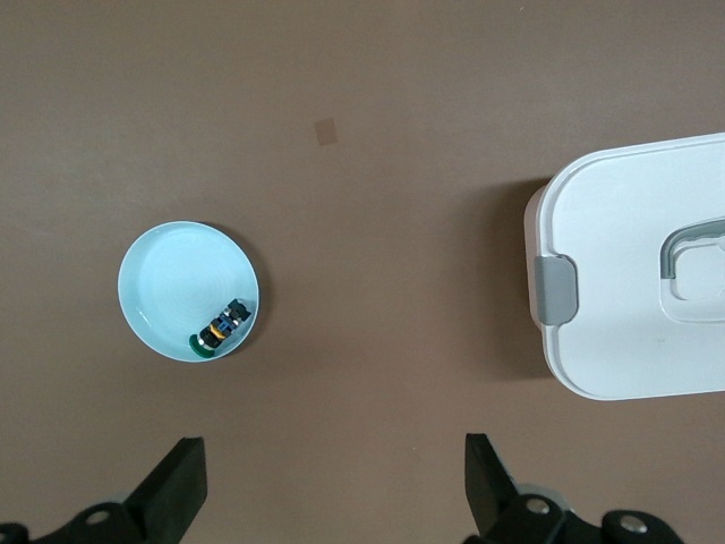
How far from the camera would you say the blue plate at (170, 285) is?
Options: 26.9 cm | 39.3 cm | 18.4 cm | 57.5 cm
57.5 cm
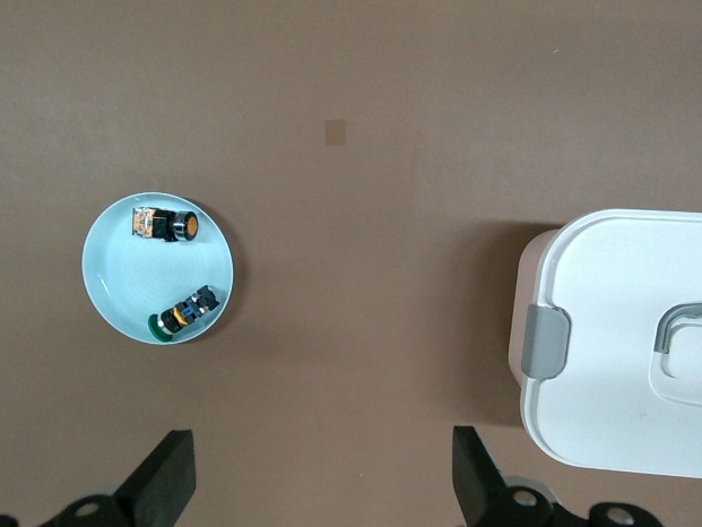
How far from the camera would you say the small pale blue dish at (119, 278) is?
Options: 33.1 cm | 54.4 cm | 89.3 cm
54.4 cm
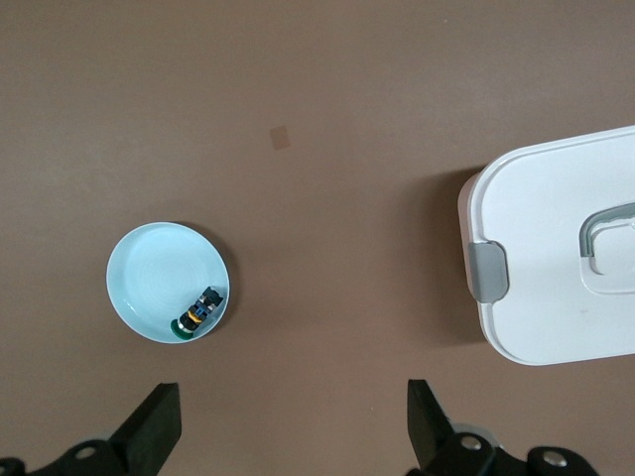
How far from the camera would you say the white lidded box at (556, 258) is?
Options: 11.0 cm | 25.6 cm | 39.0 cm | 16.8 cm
39.0 cm
